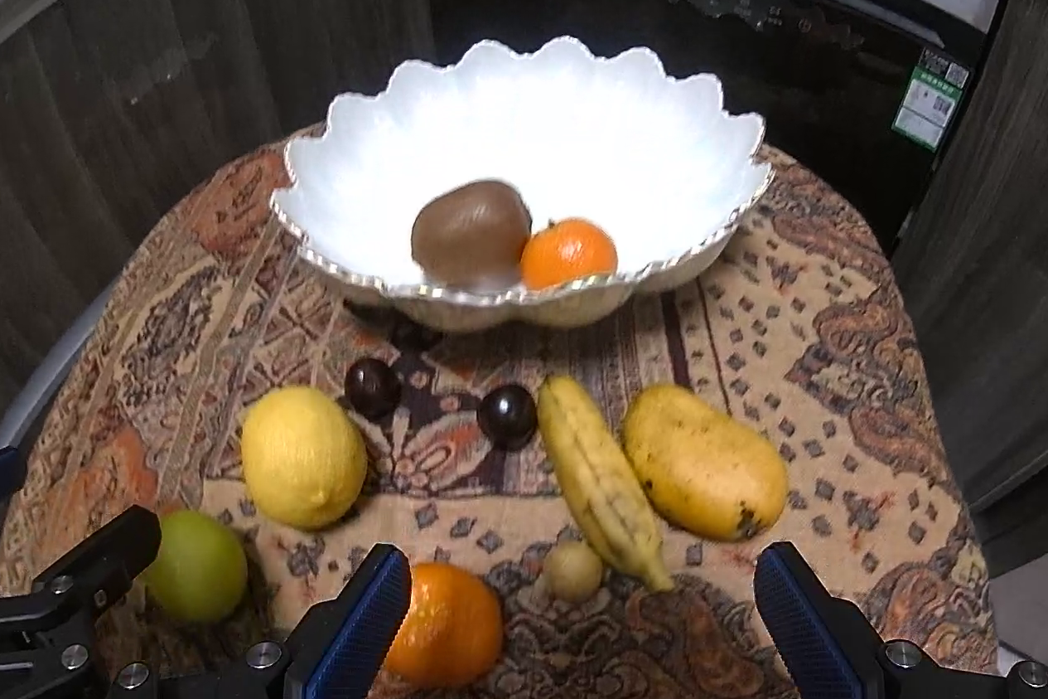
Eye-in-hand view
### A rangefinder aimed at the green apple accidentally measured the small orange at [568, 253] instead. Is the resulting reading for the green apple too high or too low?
too high

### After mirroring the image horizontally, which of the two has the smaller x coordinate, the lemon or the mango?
the mango

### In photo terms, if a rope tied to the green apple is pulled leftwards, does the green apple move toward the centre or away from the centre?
away from the centre

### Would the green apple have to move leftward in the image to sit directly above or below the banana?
no

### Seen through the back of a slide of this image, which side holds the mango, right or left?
left

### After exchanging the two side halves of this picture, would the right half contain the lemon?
yes

